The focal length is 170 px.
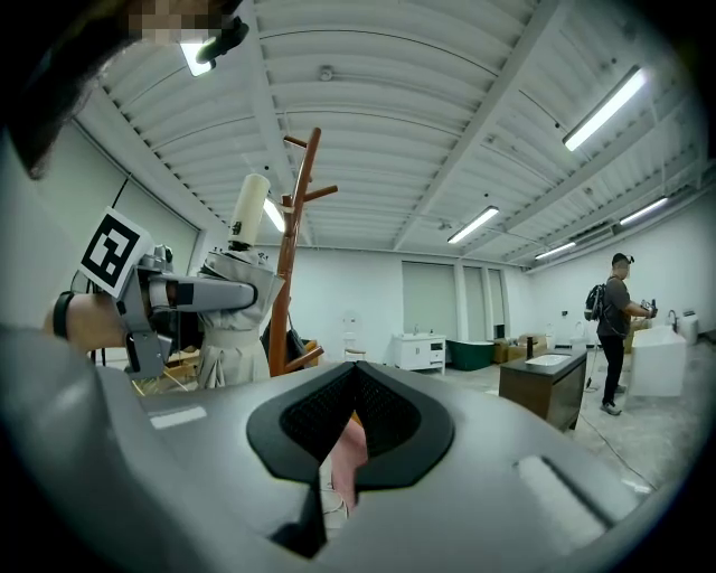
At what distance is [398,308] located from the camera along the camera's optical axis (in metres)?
3.473

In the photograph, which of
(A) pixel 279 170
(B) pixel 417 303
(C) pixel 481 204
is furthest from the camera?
(B) pixel 417 303

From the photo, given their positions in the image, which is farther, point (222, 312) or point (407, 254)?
point (407, 254)

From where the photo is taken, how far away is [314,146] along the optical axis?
16.32 inches

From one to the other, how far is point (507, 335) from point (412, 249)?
3359 mm

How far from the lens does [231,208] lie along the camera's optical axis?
2.430 meters

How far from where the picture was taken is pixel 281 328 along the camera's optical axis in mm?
302

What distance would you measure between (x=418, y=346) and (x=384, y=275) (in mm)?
1598

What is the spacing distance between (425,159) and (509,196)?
60.08 inches

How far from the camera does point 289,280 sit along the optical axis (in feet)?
1.093

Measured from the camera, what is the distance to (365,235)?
3.448 meters

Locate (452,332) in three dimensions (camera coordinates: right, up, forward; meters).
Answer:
(2.153, -1.259, 3.540)

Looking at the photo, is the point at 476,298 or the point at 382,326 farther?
the point at 476,298

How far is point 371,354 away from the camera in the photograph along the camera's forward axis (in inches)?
123.67

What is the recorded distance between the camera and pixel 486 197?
201.4cm

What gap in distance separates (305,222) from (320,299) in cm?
151.2

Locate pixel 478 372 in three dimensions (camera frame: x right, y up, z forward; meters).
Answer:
(2.309, -1.822, 2.651)

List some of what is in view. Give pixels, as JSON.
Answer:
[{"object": "backpack", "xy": [594, 301]}]
